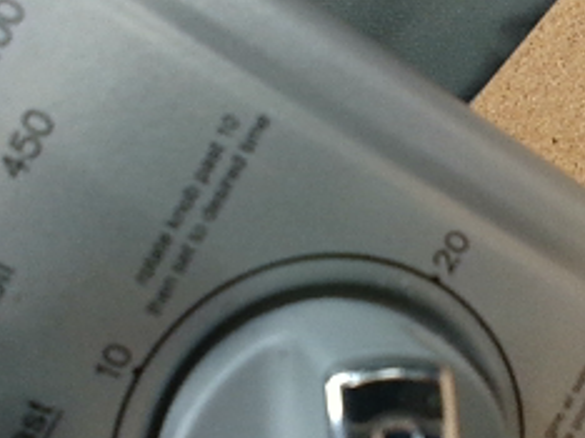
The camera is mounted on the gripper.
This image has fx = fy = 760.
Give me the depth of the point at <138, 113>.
7.0 cm
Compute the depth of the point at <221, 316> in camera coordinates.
7.4 cm
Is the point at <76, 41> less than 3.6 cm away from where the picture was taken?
nope
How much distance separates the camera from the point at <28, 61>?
6.7 cm
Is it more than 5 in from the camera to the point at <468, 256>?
nope
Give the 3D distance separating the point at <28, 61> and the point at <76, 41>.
0.4 cm
